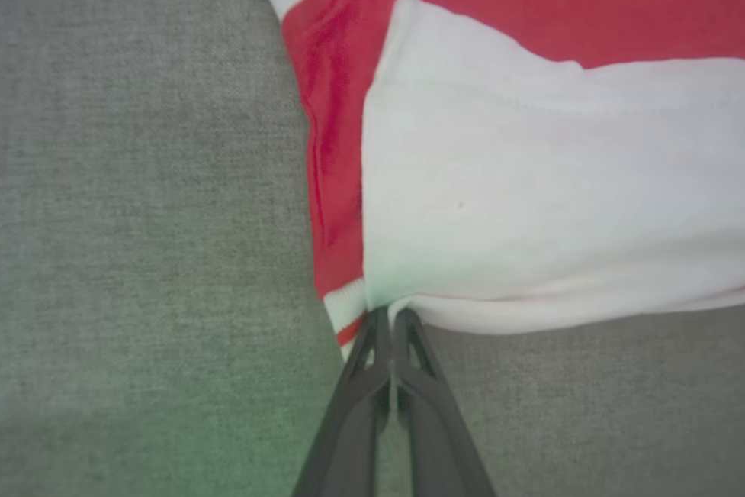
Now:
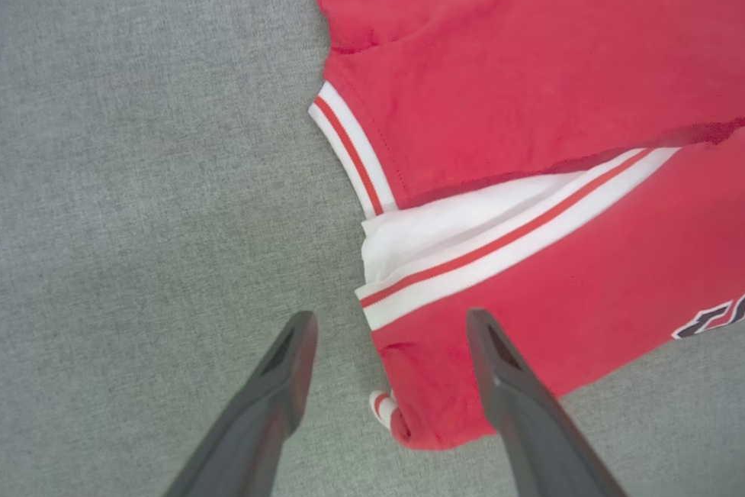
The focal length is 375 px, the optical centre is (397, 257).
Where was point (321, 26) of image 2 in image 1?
out of view
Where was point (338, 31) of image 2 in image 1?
out of view
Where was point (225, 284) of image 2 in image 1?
out of view
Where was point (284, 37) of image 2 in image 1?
out of view
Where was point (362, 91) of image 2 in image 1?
out of view
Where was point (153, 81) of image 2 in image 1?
out of view
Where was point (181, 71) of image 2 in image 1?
out of view
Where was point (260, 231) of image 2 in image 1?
out of view
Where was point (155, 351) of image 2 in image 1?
out of view
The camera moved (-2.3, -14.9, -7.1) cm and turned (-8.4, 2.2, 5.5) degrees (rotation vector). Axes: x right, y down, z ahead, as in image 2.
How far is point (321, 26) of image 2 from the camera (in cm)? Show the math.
Same point in image 1: out of view, so can't triangulate
Estimated depth ≈ 16.6 cm
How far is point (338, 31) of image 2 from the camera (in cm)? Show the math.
Same point in image 1: out of view, so can't triangulate
Estimated depth ≈ 16.1 cm
